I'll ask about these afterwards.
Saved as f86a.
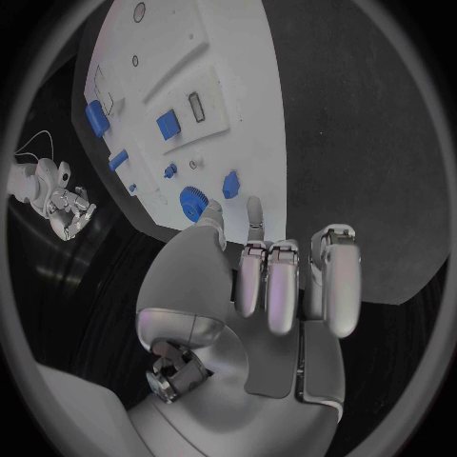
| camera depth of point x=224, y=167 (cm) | 15 |
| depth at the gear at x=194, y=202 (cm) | 19 |
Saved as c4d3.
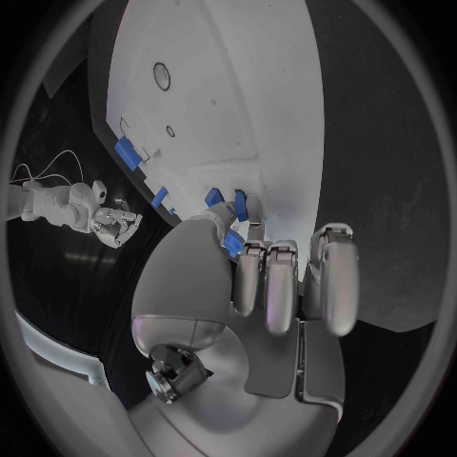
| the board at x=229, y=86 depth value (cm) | 6 |
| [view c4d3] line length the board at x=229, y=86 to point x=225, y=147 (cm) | 4 |
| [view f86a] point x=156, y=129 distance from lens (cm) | 13 |
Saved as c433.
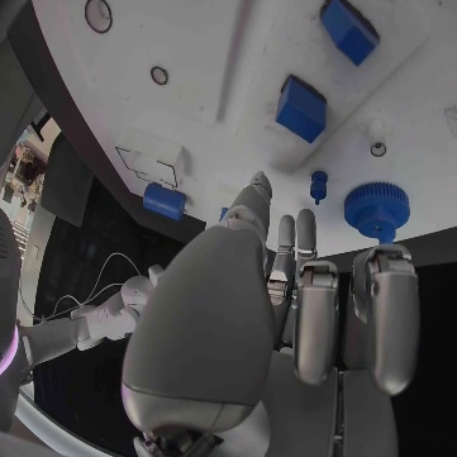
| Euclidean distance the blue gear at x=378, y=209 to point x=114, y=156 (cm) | 30 |
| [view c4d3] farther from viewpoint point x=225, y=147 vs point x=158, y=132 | point x=158, y=132 |
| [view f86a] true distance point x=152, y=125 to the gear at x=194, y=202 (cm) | 11 |
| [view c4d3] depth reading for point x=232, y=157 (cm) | 10 |
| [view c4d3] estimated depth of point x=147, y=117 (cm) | 12 |
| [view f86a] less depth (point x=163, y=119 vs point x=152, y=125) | point x=163, y=119 |
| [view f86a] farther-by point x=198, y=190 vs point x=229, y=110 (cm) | 9 |
